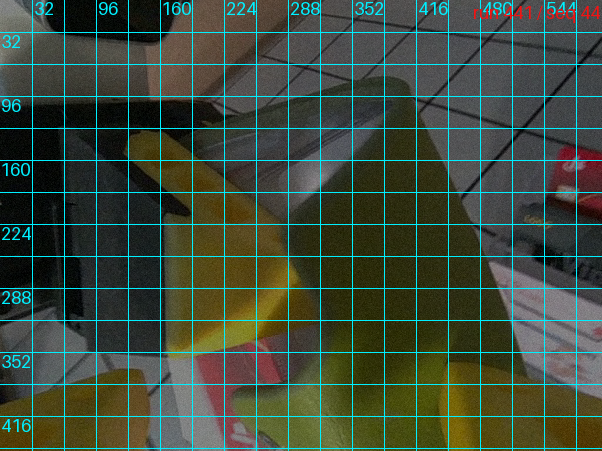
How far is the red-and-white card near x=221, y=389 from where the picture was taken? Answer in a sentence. From where the picture was taken, the red-and-white card near x=221, y=389 is about 13.4 cm away.
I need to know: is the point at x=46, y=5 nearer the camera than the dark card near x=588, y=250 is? yes
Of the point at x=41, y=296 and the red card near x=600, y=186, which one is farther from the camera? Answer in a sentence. For the red card near x=600, y=186 versus the point at x=41, y=296, the deeper object is the red card near x=600, y=186.
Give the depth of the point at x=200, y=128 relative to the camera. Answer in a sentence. The distance between the lens and the point at x=200, y=128 is 13.4 cm.
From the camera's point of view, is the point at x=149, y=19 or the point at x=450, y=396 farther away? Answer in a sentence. Comparing how far the point at x=450, y=396 and the point at x=149, y=19 are from the camera, the farther is the point at x=149, y=19.
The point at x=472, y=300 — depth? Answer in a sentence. Measured from the camera, the point at x=472, y=300 is 9.6 cm away.
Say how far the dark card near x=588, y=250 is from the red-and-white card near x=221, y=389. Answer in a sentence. The 3D distance between the dark card near x=588, y=250 and the red-and-white card near x=221, y=389 comes to 23.1 cm.
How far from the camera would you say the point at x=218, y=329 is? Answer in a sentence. The point at x=218, y=329 appears at a camera distance of 10.1 cm.
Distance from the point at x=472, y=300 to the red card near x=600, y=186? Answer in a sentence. distance from the red card near x=600, y=186 to the point at x=472, y=300 is roughly 22.4 cm
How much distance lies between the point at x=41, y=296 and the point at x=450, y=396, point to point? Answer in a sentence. From the point at x=41, y=296 to the point at x=450, y=396 it is 11.6 cm.
